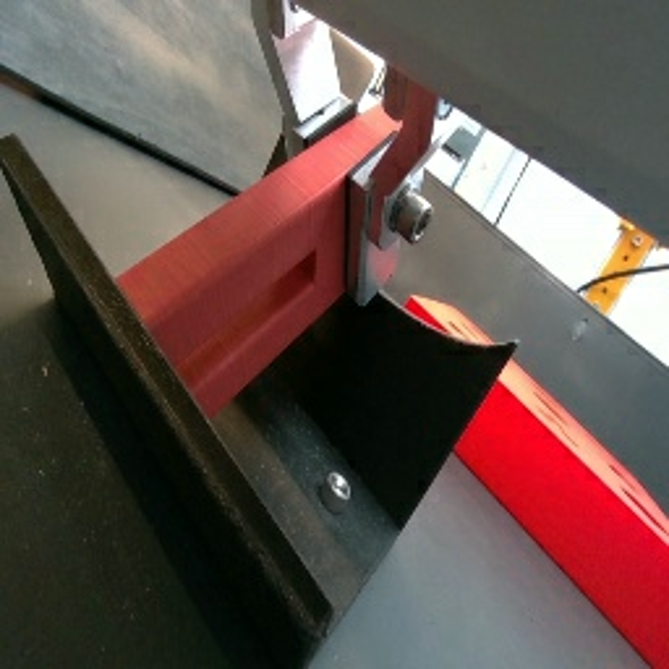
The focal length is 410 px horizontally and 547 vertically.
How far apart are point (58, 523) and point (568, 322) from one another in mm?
566

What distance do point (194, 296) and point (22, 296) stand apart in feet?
0.232

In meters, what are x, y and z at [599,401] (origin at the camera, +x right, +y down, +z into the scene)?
(0.332, 0.061, 0.491)

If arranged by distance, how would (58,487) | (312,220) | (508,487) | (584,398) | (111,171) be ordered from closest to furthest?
(58,487) → (312,220) → (111,171) → (508,487) → (584,398)

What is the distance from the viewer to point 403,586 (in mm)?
147

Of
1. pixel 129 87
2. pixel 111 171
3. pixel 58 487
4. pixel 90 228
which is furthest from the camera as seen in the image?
pixel 129 87

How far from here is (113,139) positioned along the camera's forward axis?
0.296m

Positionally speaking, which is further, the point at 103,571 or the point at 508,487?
the point at 508,487

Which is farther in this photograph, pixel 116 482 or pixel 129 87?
pixel 129 87

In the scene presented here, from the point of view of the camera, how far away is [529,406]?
27.4 centimetres

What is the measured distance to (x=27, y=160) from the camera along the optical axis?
0.337 ft

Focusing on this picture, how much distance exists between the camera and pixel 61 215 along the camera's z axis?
0.095 metres

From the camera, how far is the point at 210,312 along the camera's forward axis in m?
0.102

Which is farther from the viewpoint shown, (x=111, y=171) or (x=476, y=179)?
(x=476, y=179)

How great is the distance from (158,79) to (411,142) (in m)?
0.305

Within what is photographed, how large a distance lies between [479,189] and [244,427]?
668 mm

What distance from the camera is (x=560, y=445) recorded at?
10.22 inches

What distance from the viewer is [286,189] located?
4.63 inches

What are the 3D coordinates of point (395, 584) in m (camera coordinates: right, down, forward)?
(0.025, 0.067, 0.145)

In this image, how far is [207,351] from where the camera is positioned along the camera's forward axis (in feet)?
0.379

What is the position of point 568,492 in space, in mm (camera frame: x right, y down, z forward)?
(154, 76, 257)

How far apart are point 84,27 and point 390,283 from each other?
1.383 ft

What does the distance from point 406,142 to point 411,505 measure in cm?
10.0
